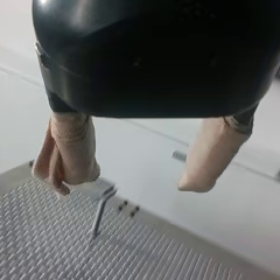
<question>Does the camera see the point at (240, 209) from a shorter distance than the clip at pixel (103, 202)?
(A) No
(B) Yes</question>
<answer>(A) No</answer>
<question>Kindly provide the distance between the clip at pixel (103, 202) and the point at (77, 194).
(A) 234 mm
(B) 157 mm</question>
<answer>(B) 157 mm</answer>
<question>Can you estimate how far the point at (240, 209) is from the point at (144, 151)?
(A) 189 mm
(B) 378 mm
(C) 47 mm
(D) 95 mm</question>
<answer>(B) 378 mm</answer>
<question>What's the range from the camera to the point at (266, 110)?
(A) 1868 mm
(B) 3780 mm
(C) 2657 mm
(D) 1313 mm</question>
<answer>(D) 1313 mm</answer>
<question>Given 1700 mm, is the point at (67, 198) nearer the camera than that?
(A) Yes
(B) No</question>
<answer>(A) Yes</answer>
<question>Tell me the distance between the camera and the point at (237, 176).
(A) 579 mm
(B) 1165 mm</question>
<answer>(B) 1165 mm</answer>
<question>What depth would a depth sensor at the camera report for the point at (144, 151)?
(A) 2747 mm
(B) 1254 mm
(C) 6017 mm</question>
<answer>(B) 1254 mm</answer>
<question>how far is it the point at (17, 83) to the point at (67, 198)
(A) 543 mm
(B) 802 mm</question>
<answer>(B) 802 mm</answer>
